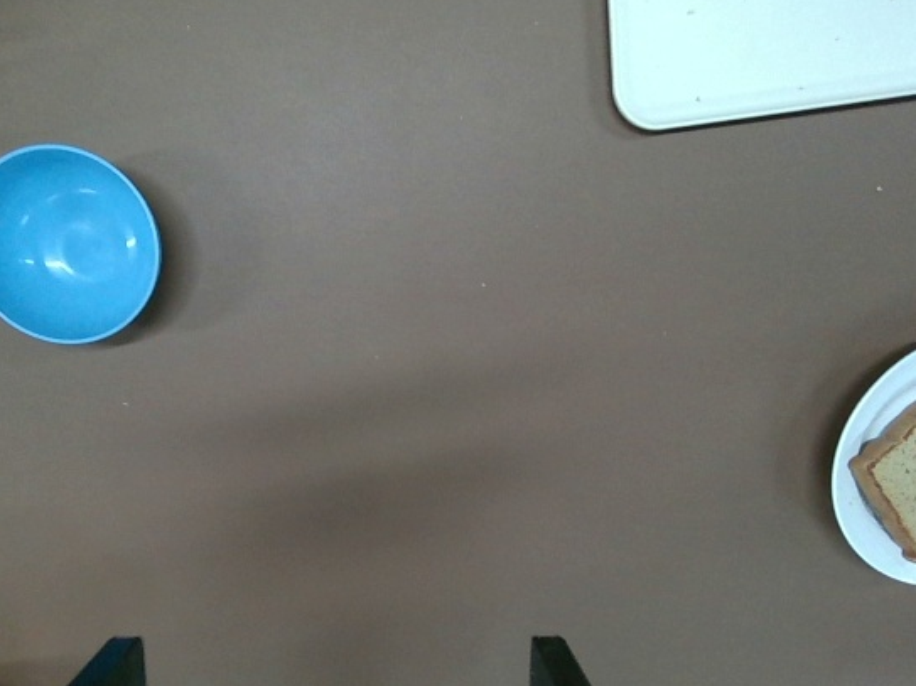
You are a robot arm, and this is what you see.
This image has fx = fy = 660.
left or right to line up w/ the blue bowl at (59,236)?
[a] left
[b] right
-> [a]
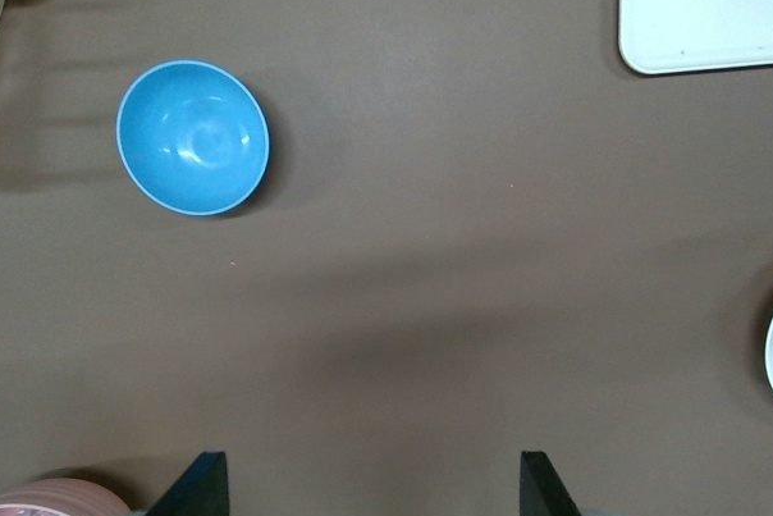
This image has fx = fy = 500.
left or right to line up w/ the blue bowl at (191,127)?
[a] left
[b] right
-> [a]
